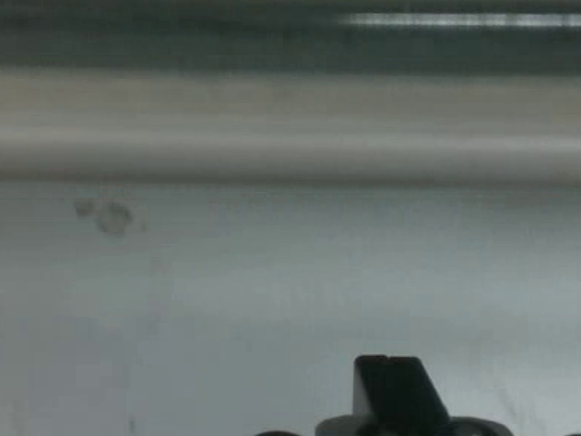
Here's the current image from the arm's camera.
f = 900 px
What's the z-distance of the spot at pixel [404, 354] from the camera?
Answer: About 29.2 cm.
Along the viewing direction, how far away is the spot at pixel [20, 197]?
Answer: About 31.1 cm.
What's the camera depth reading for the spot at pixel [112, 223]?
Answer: About 30.9 cm.
